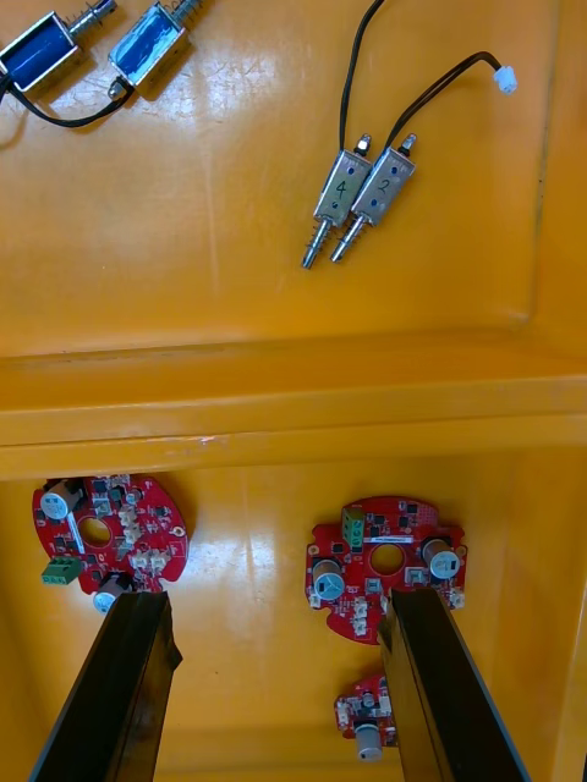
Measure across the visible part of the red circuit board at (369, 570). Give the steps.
True span ~ 9.4 cm
Edge pixels: (307, 598), (461, 530)
Span in pixels = sqrt((461 - 307)**2 + (598 - 530)**2) = 168 px
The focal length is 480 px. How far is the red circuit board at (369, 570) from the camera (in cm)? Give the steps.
Depth = focal length * true span / span in pixels = 480 * 9.4 / 168 = 26.9 cm
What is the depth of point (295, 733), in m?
0.323
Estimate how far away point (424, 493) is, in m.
0.265
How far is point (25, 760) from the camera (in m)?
0.311
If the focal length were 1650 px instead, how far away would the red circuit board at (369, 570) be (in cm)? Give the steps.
Depth = focal length * true span / span in pixels = 1650 * 9.4 / 168 = 92.3 cm
